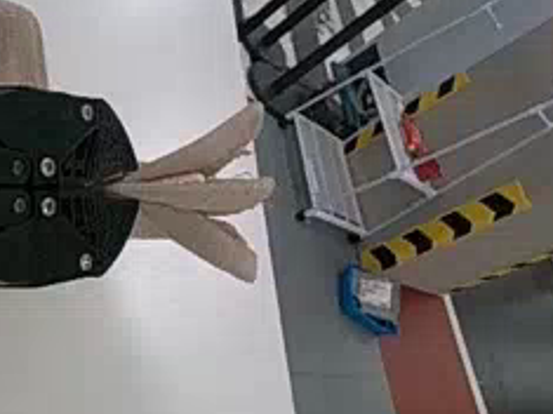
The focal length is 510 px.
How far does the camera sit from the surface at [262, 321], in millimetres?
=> 520
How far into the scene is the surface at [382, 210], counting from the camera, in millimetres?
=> 2382
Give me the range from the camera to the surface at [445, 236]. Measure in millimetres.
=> 2172
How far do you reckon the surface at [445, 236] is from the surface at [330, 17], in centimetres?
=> 222.8
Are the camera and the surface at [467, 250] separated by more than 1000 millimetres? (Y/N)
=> Y.
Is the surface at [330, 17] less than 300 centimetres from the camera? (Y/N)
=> N.
